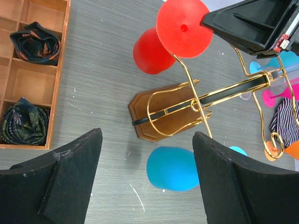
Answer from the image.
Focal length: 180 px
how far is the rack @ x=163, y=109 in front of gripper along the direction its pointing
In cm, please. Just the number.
23.2
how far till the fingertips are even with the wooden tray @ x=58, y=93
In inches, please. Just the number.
8.5
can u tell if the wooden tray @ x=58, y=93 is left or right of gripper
left
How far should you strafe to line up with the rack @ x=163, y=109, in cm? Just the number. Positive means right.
+3.8
